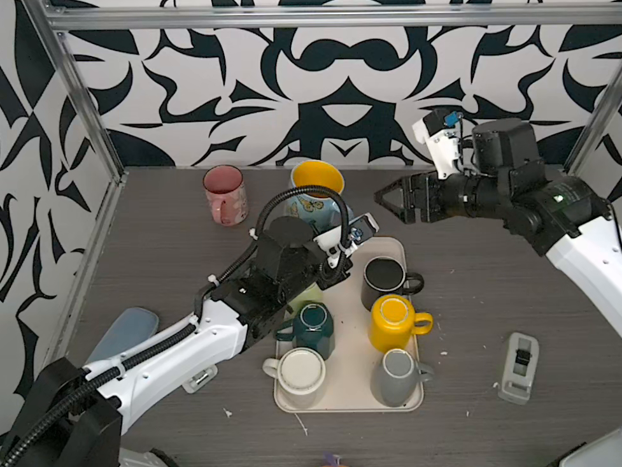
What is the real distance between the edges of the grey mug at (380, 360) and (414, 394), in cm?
10.1
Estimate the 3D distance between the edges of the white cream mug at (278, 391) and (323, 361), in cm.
8.9
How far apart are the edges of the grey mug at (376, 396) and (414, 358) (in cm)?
10.7
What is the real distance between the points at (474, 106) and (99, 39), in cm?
84.8
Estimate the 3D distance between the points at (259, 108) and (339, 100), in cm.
19.3
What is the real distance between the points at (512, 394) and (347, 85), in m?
0.720
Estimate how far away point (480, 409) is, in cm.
86.0
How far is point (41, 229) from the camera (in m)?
0.963
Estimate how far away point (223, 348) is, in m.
0.563
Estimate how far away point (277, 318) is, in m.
0.629
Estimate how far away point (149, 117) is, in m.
1.160
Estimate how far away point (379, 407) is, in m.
0.856
